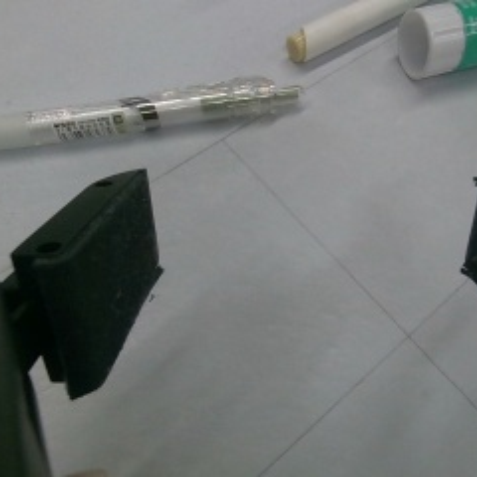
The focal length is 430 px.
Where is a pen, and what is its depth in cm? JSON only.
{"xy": [245, 96], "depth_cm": 15.5}
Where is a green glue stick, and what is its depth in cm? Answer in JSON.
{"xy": [462, 34], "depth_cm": 15.5}
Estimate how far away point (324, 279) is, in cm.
13.3
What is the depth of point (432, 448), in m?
0.112
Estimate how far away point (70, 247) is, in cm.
7.2
